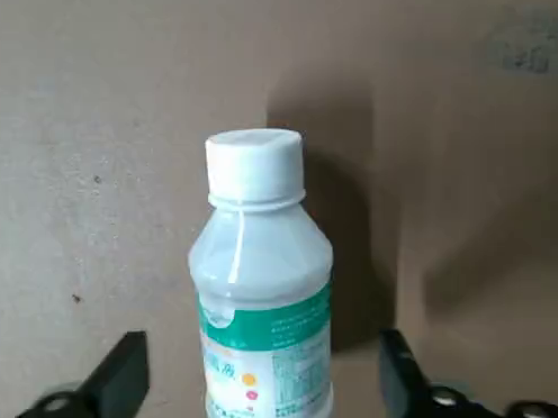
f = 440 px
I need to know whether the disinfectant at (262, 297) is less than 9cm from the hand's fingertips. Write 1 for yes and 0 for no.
1
